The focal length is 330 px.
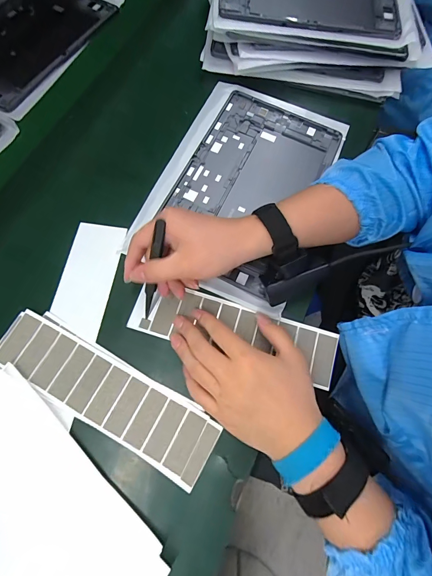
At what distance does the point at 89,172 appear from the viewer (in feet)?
1.335

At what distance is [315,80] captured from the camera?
0.416 metres

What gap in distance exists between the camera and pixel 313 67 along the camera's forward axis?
406 mm

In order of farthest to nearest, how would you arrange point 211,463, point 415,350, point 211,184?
point 211,184
point 211,463
point 415,350

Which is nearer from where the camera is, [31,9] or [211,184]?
[211,184]

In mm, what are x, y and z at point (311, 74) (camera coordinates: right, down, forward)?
(139, -310, 412)

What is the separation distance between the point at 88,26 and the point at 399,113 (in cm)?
67.7

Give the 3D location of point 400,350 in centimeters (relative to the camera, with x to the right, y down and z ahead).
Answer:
(14.5, 4.6, 25.6)

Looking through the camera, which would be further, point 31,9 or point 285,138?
point 31,9

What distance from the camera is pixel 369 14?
379 millimetres

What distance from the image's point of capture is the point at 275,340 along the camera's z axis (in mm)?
333

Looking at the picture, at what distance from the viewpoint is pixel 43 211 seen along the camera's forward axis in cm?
39.5

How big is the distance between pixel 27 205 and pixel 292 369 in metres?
0.356

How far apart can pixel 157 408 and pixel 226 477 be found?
3.49 inches

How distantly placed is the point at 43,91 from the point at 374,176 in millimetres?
460

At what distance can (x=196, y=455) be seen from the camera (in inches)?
13.30

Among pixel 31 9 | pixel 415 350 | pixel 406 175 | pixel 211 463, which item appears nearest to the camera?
pixel 415 350

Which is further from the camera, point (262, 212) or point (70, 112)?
point (70, 112)

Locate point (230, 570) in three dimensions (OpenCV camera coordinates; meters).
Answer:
(0.045, 0.674, 0.941)

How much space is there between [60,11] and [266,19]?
361 mm

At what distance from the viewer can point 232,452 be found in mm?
341

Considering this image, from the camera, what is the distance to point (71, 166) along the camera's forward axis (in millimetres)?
413

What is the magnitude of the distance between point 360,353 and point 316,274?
85 mm
